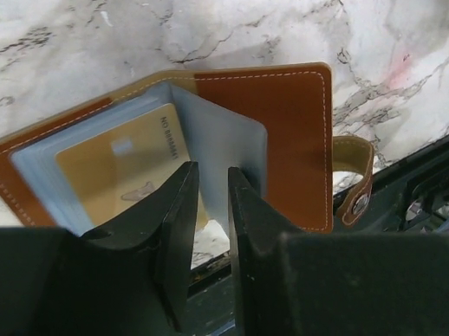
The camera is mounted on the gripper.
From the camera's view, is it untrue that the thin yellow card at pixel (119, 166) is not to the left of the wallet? yes
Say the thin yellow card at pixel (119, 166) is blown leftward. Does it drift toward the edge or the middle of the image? the edge
